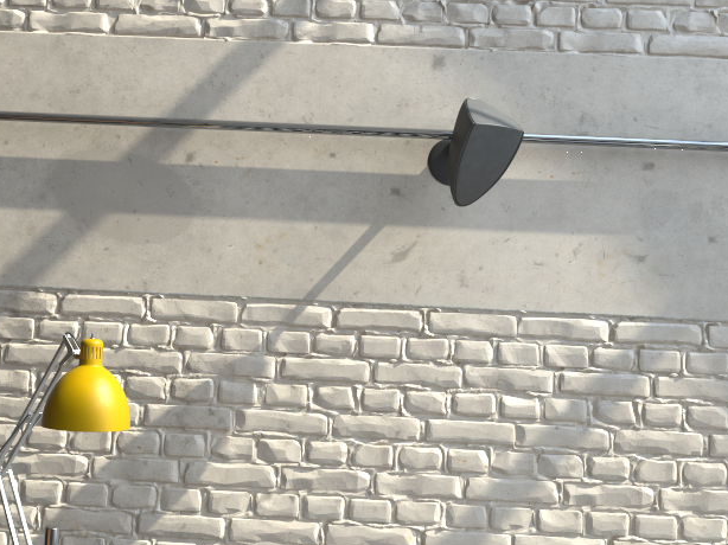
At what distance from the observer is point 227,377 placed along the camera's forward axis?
10.2 ft

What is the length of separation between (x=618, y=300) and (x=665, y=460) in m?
0.47

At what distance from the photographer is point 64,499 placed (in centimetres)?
306

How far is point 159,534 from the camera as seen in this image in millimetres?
3062

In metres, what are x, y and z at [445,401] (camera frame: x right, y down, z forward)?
(0.23, 0.37, 3.11)

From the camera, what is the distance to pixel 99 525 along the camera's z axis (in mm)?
3056

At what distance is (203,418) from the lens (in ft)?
10.1

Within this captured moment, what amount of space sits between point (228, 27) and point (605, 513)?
179 cm

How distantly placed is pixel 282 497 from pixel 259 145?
103cm

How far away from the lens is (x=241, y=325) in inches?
122

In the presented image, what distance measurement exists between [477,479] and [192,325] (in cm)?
93

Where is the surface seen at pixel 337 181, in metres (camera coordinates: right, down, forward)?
(-0.08, -0.27, 3.12)

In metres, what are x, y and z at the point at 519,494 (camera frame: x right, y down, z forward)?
(0.44, 0.63, 3.11)

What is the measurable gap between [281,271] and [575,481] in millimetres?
1029

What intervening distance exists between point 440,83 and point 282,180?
1.83 feet

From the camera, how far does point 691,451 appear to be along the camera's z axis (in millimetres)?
3129

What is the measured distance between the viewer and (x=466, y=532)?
310 cm

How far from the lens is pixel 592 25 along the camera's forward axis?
3175mm
